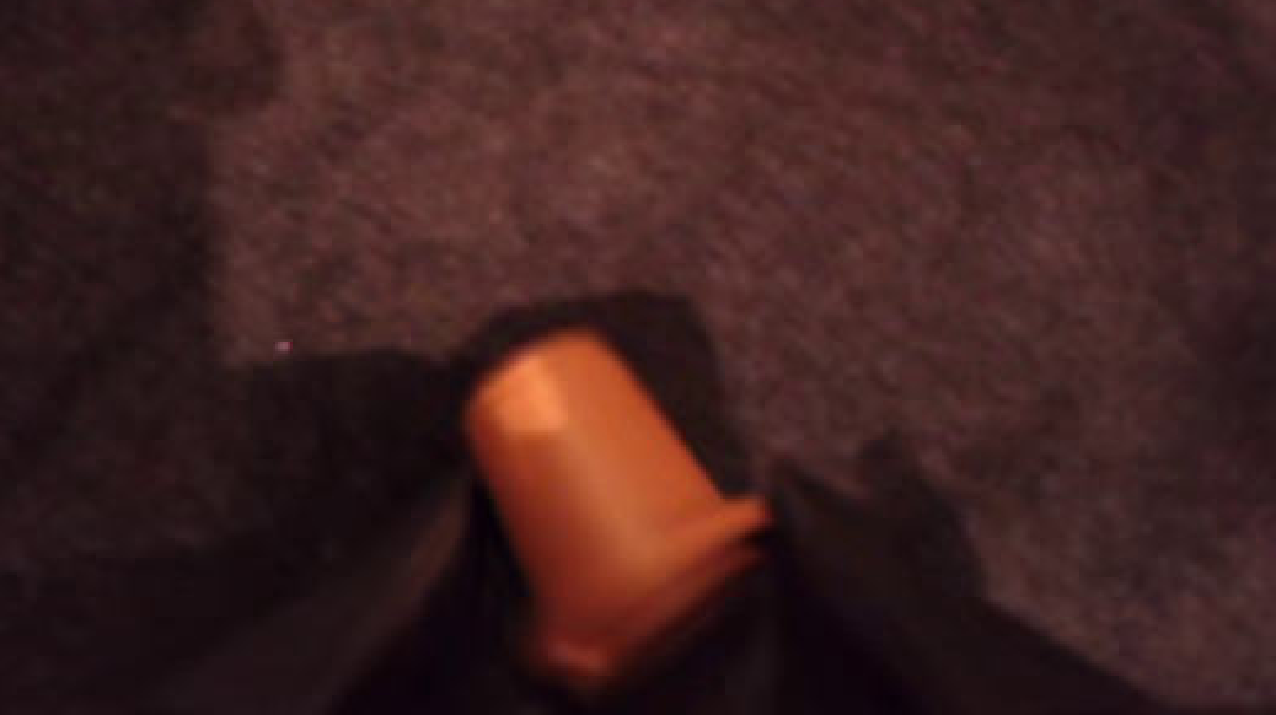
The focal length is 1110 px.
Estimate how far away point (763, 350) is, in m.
0.14
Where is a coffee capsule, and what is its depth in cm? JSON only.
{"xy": [588, 502], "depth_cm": 11.5}
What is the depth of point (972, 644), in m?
0.08
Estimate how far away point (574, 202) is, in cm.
14.5
